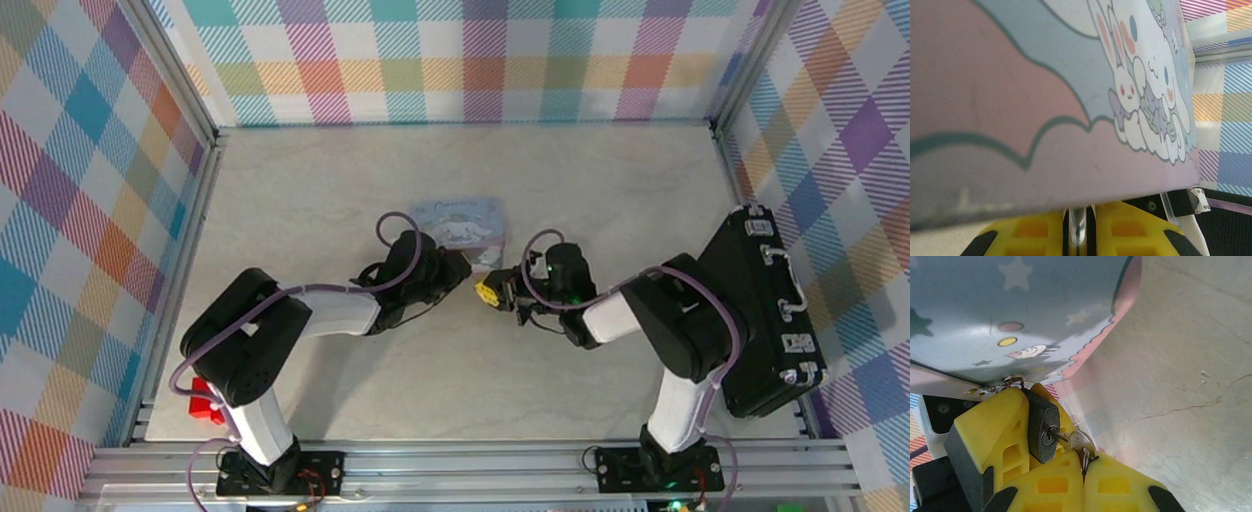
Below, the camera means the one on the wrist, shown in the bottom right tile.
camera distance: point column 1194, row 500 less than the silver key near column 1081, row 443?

Nope.

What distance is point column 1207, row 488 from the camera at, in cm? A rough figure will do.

I'd estimate 11 cm.

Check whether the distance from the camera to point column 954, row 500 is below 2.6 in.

Nope.

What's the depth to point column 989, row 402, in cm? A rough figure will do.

Roughly 11 cm from the viewpoint.

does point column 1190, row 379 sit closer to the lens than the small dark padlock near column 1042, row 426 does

Yep.

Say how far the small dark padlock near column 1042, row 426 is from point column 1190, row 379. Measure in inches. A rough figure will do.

It comes to 3 in.

